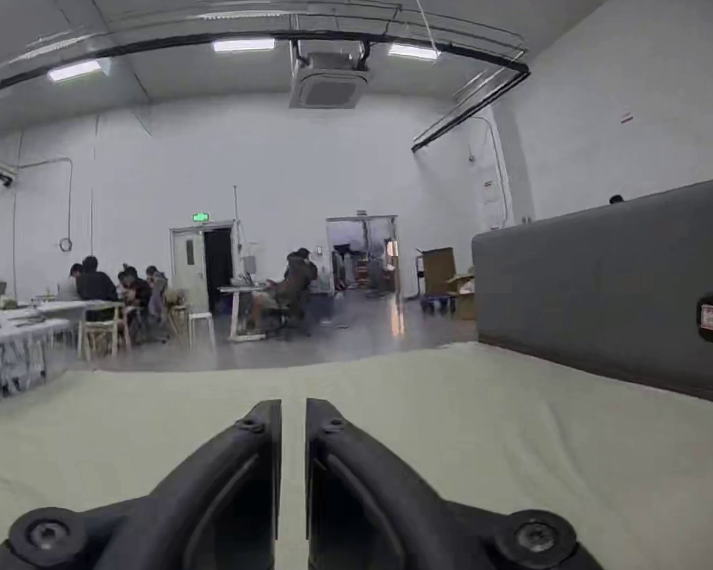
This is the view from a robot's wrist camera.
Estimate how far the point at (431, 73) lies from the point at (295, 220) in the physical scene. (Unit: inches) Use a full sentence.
Between the point at (295, 220) and the point at (431, 73), the distance is 192.3 in.
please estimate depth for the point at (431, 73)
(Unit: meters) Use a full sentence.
Measured from the camera, the point at (431, 73) is 6.816 m away.
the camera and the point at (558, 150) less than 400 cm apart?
no
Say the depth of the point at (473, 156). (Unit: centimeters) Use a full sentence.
From the lens, the point at (473, 156) is about 828.6 cm away.
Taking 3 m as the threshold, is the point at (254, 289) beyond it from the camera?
yes
